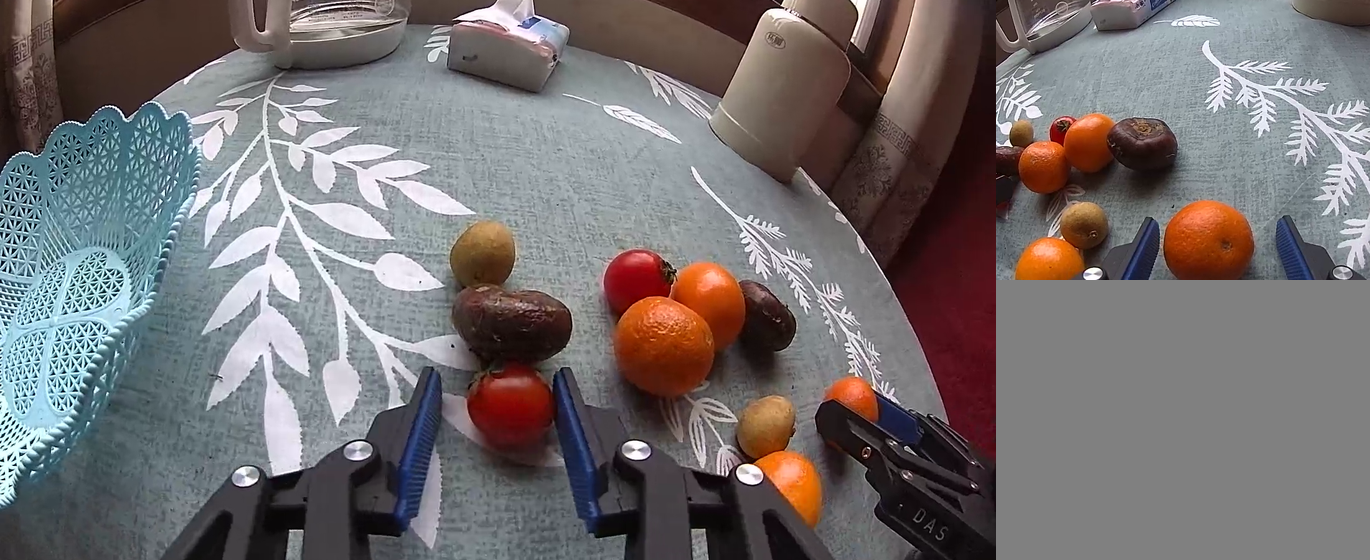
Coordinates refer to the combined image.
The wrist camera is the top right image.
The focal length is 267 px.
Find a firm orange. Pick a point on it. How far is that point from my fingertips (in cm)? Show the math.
Where the fingertips would meet: pixel (1220, 227), depth ≈ 12.9 cm
Firm orange: pixel (1207, 243), depth ≈ 9.7 cm
Forward = object depth - fingertip depth = 9.7 - 12.9 = -3.2 cm
Right of the fingertips ≈ -0.5 cm
Down from the fingertips ≈ -0.2 cm
Distance = √(forward² + right² + down²) = √((-3.2)² + (-0.5)² + (-0.2)²) = 3.2 cm
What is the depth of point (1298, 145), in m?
0.161
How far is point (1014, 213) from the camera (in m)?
0.158
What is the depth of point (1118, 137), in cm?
14.8
